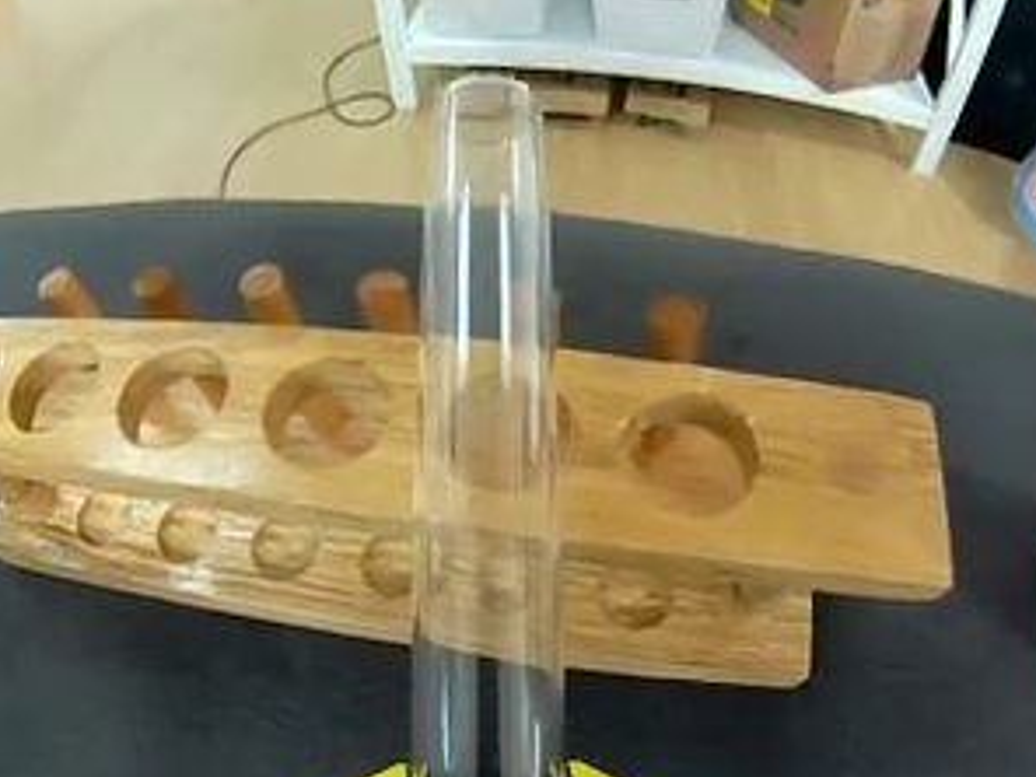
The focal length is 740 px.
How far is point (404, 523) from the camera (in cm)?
11.0
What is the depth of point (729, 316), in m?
0.23
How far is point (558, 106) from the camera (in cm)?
136.6
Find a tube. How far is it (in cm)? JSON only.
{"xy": [491, 547], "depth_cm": 9.8}
